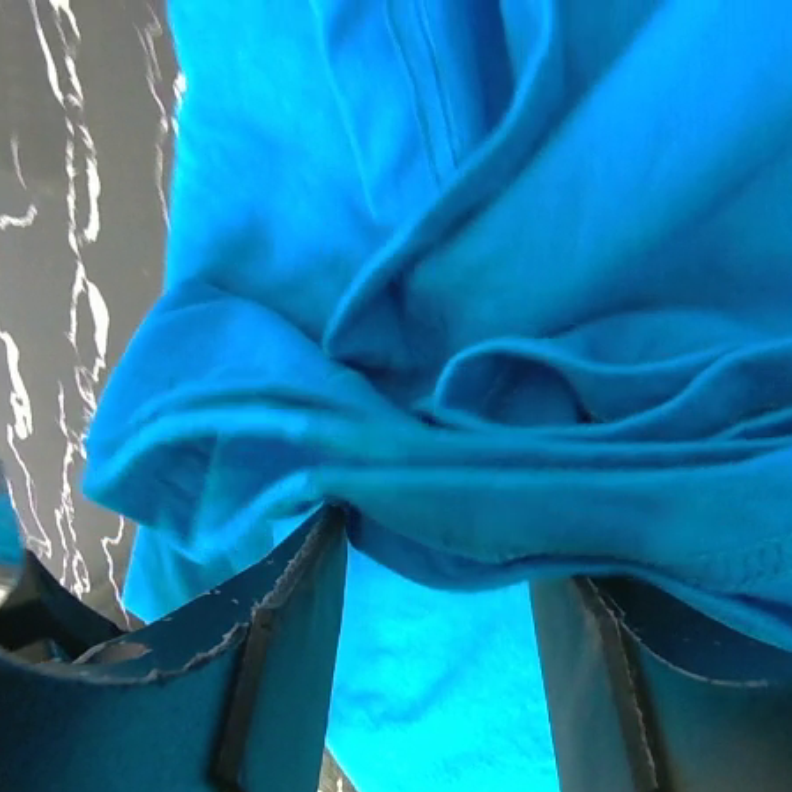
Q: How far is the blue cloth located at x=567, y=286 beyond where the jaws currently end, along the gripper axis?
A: about 0.020 m
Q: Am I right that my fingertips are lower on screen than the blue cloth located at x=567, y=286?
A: yes
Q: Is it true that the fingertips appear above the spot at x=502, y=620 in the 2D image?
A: yes
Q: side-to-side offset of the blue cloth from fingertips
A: right: 0.024 m
